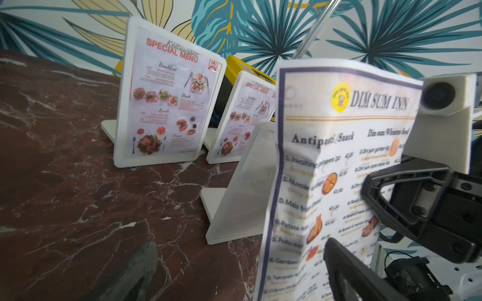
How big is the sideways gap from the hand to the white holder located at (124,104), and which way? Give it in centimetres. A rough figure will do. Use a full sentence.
Measured left/right from the fingertips, the white holder located at (124,104) sits 17 cm left.
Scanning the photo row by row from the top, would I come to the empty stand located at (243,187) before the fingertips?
Yes.
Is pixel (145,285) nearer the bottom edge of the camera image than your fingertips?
Yes.
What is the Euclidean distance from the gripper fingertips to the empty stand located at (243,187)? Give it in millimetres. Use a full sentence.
The gap from the gripper tips to the empty stand located at (243,187) is around 167 mm.
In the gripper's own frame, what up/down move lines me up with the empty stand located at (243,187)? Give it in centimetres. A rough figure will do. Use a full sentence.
The up/down move of the end effector in its own frame that lines it up with the empty stand located at (243,187) is 8 cm down.
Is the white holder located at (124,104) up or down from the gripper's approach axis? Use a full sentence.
In the end effector's frame, the vertical direction toward the white holder located at (124,104) is up.
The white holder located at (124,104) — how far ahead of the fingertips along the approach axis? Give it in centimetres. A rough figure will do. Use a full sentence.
The along-axis distance from the fingertips to the white holder located at (124,104) works out to 19 cm.
